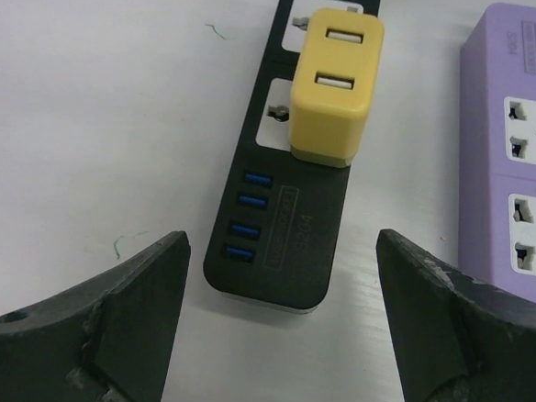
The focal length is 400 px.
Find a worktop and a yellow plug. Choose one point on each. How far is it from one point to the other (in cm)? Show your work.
Worktop: pixel (31, 105), depth: about 21.1 cm
Yellow plug: pixel (334, 87), depth: about 12.4 cm
Offset in the image plane: about 15.3 cm
Depth offset = 21.1 - 12.4 = 8.7 cm
Total distance = sqrt(offset in the image plane^2 + depth offset^2) = sqrt(15.3^2 + 8.7^2) = 17.6 cm
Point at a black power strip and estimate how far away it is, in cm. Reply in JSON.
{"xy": [297, 252], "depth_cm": 15.2}
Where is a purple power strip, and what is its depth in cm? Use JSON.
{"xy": [535, 150], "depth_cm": 17.3}
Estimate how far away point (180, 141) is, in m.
0.205
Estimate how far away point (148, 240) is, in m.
0.185
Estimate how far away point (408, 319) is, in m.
0.110
